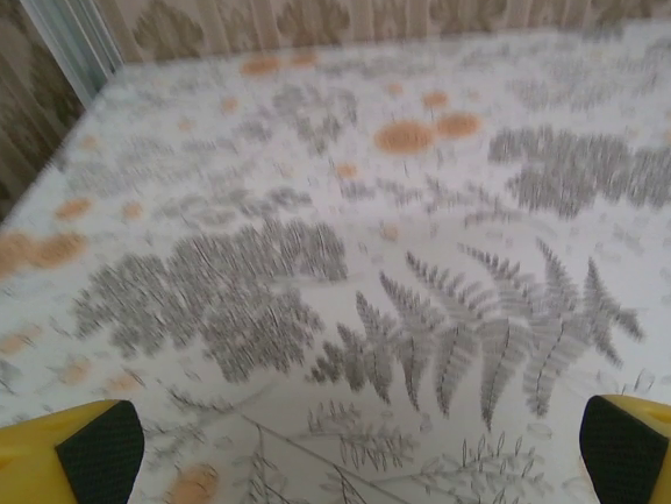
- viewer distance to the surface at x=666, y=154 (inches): 11.0
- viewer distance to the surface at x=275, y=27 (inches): 16.8
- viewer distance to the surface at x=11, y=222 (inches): 12.6
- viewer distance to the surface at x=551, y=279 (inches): 9.1
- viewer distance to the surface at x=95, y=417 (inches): 3.2
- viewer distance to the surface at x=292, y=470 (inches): 7.3
